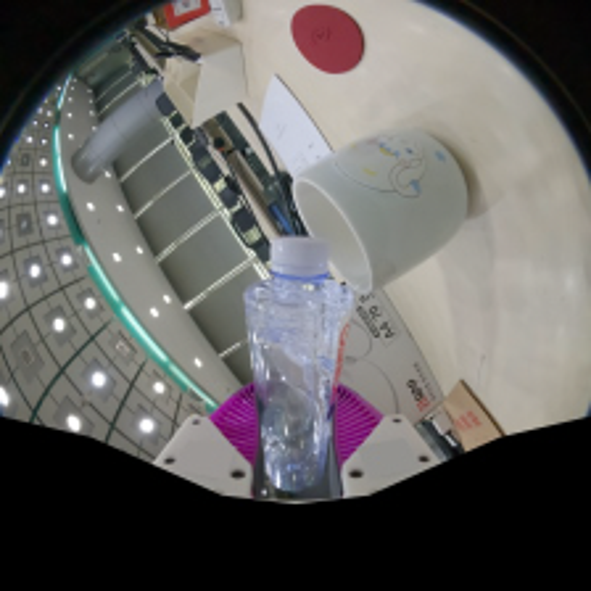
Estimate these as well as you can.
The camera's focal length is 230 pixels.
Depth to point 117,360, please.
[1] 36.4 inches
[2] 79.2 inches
2
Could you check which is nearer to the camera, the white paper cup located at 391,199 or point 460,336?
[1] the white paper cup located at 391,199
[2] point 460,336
1
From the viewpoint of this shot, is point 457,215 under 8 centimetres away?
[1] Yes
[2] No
2
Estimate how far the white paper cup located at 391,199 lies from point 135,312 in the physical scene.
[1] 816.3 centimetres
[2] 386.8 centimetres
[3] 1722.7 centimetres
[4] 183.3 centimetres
2
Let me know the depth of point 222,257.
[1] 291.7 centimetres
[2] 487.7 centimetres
2
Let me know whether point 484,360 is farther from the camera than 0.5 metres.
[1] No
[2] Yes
1
